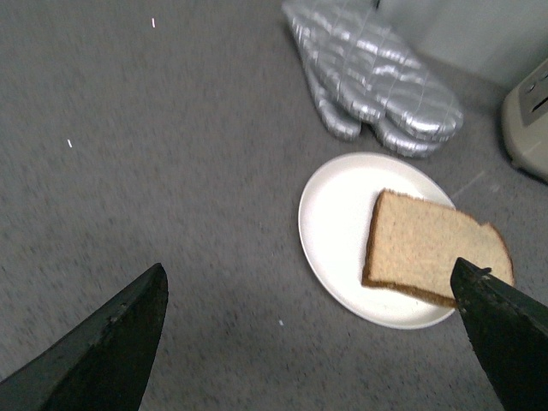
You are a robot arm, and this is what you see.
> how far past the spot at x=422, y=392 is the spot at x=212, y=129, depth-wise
9.6 centimetres.
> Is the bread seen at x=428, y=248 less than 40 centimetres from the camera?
Yes.
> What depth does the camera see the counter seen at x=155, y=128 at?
36.3 centimetres.
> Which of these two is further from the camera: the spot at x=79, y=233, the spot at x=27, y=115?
The spot at x=27, y=115.
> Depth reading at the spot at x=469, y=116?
49.8 centimetres.
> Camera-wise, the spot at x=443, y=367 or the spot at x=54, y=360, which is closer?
The spot at x=54, y=360.
